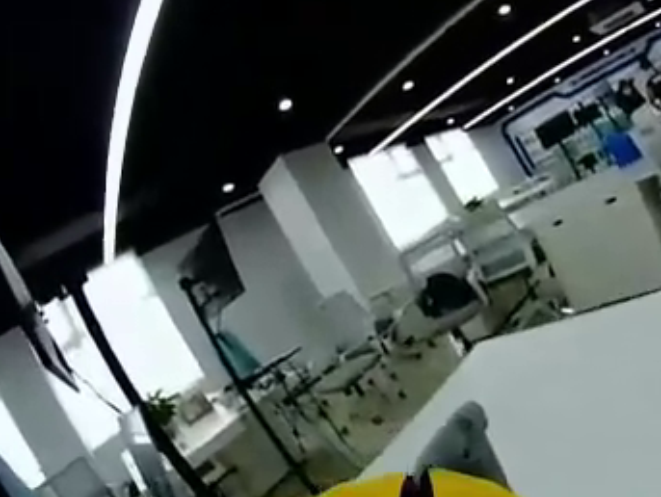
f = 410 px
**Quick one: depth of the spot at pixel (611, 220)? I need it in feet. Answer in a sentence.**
From the lens, the spot at pixel (611, 220) is about 7.0 feet away.

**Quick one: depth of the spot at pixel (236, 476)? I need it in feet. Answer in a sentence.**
From the lens, the spot at pixel (236, 476) is about 10.9 feet away.

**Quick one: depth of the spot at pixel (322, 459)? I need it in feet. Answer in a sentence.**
From the lens, the spot at pixel (322, 459) is about 9.4 feet away.

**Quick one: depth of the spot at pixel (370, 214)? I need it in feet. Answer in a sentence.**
From the lens, the spot at pixel (370, 214) is about 16.5 feet away.

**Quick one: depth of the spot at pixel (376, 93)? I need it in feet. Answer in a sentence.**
From the lens, the spot at pixel (376, 93) is about 14.8 feet away.

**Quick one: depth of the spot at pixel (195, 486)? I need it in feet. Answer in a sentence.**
From the lens, the spot at pixel (195, 486) is about 2.5 feet away.

